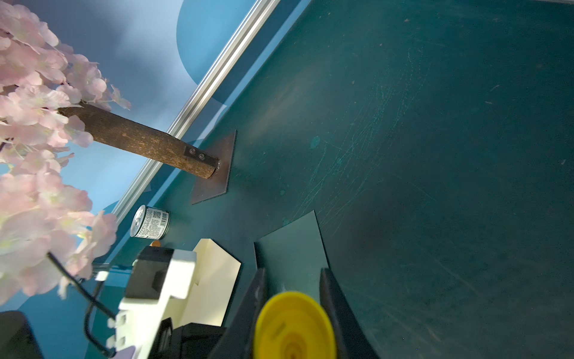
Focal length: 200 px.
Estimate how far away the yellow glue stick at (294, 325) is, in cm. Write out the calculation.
Real span ≈ 2.5 cm
Opposite edges: (256, 325), (331, 325)
Span in pixels = 331 − 256 = 75 px
Distance = focal length × real span ÷ span in pixels = 200 × 2.5 ÷ 75 = 6.7 cm
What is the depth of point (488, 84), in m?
0.192
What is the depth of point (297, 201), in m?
0.288
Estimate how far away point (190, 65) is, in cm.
48.2
